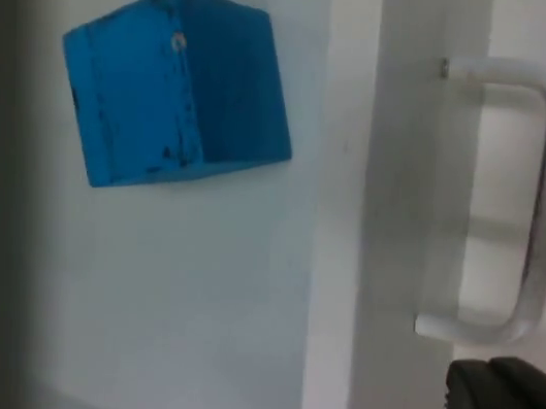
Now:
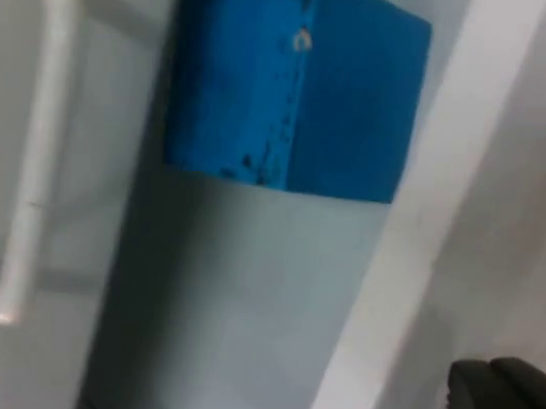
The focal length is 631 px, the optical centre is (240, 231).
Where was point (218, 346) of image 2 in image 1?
[62, 315]
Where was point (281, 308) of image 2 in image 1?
[93, 267]
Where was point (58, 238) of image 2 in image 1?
out of view
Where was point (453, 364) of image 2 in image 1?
on the gripper
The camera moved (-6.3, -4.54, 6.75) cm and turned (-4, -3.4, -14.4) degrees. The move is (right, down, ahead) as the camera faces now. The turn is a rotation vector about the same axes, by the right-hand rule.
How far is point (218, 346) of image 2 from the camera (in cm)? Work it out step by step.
Match in image 1: (62, 315)
Lens distortion: small
Corrected for the turn = (62, 315) rotated by (4, 3.4, 14.4) degrees = (93, 229)
Shift in x = 93 − 218 = -125 px
Pixels from centre = 93 − 240 = -147 px
Depth = (focal length × move right − pixels from centre × move ahead) ÷ shift = (631 × (-6.3) − (-147) × 6.75) ÷ (-125) = (-3975.3 − (-992.25)) ÷ (-125) = -2983.05 ÷ (-125) = 23.9 cm
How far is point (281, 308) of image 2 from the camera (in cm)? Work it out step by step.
Match in image 1: (93, 267)
Lens distortion: small
Corrected for the turn = (93, 267) rotated by (4, 3.4, 14.4) degrees = (133, 191)
Shift in x = 133 − 281 = -148 px
Pixels from centre = 133 − 240 = -107 px
Depth = (focal length × move right − pixels from centre × move ahead) ÷ shift = (631 × (-6.3) − (-107) × 6.75) ÷ (-148) = (-3975.3 − (-722.25)) ÷ (-148) = -3253.05 ÷ (-148) = 22.0 cm
